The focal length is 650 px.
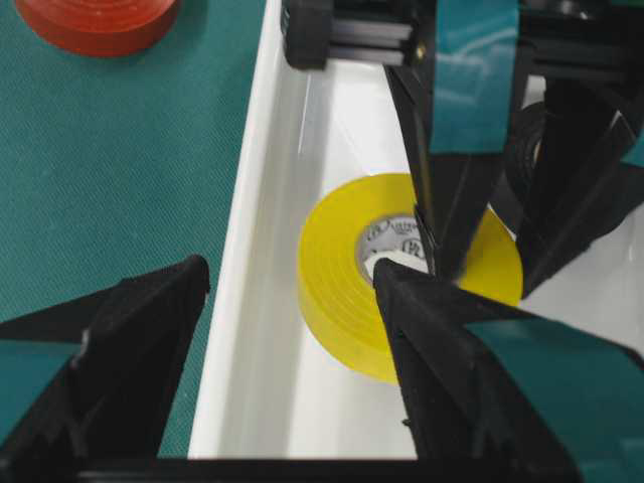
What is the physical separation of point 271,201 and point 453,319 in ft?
0.559

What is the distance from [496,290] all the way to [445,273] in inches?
0.71

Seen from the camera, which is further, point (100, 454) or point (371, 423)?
point (371, 423)

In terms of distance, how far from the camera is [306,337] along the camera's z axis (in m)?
0.271

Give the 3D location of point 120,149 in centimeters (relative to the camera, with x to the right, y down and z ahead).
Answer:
(-8.4, -4.3, 27.7)

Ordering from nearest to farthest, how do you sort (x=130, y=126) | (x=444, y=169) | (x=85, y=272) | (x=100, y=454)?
1. (x=100, y=454)
2. (x=444, y=169)
3. (x=85, y=272)
4. (x=130, y=126)

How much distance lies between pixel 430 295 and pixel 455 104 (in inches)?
2.01

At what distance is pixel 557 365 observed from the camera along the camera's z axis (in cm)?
8.3

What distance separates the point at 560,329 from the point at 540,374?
0.060ft

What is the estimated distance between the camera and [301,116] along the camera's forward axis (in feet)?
0.988

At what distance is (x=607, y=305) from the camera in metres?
0.312

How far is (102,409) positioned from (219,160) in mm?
181

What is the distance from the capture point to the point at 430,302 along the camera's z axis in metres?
0.115

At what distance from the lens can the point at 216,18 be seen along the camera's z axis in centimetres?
30.7

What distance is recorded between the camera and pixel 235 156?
0.289 m

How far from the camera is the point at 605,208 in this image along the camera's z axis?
0.186 meters

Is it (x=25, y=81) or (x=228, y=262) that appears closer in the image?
(x=228, y=262)

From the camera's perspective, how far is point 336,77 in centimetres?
31.2

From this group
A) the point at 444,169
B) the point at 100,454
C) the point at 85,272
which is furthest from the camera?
the point at 85,272

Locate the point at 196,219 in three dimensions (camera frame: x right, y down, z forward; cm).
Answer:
(-5.1, -1.3, 27.7)

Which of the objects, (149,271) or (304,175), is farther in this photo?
(304,175)

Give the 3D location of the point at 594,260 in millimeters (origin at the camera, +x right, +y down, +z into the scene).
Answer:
(134, 5, 318)

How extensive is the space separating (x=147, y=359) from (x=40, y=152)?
0.569 feet
